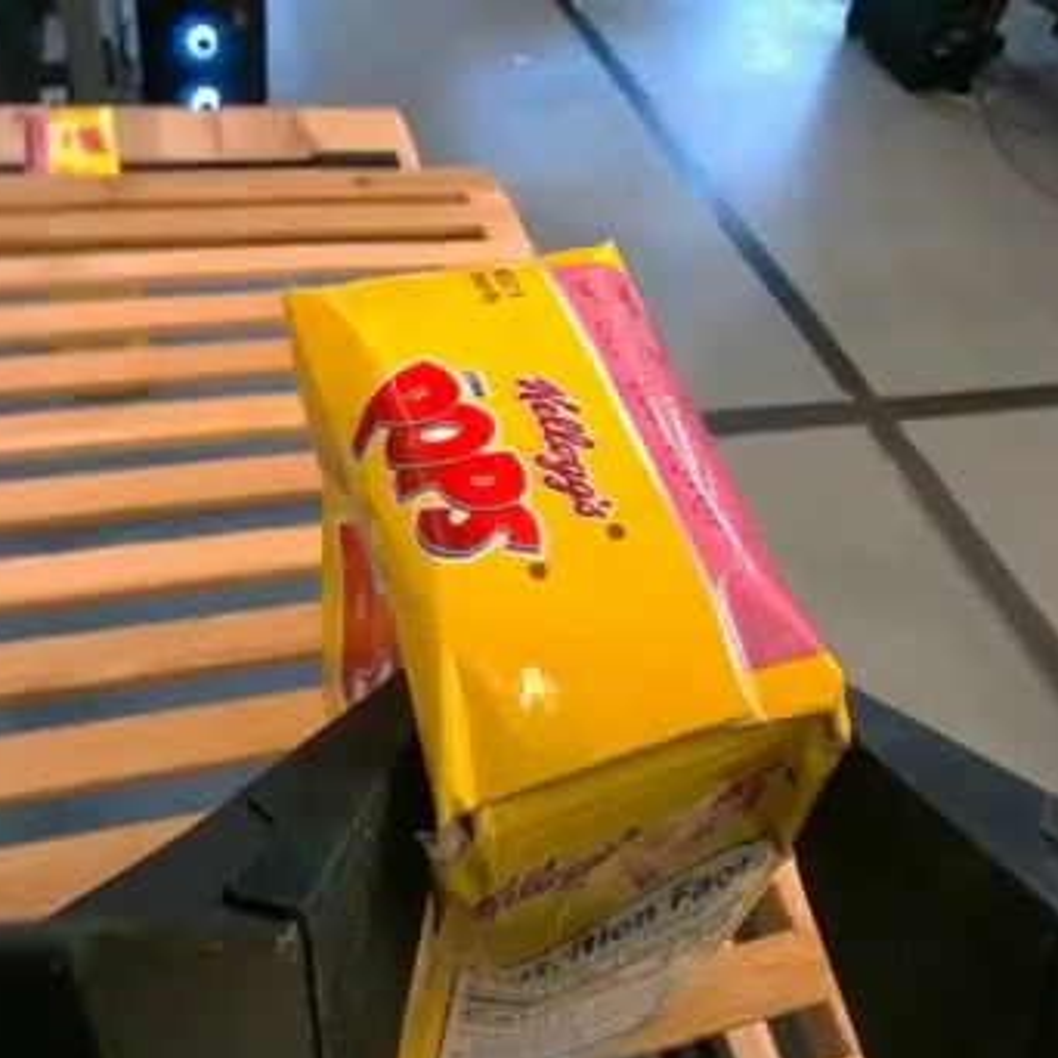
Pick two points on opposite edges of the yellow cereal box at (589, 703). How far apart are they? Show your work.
Physical span: about 9.3 cm
Endpoints: (518, 263), (641, 1024)
Span in pixels = sqrt((641 - 518)^2 + (1024 - 263)^2) = 771 px
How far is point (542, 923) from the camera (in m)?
0.093
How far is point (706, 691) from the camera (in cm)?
8.3
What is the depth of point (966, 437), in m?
2.044
